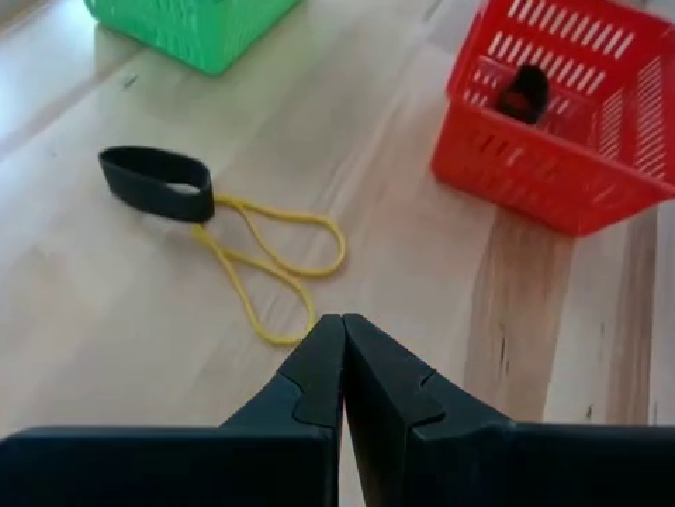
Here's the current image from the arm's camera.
The estimated distance from the spot at pixel (61, 420) to the green basket at (196, 28) is 190 millimeters.
From where the picture was taken, the spot at pixel (294, 85) is about 270 millimeters away.
Looking through the camera, the green basket at (196, 28) is about 227 millimeters away.
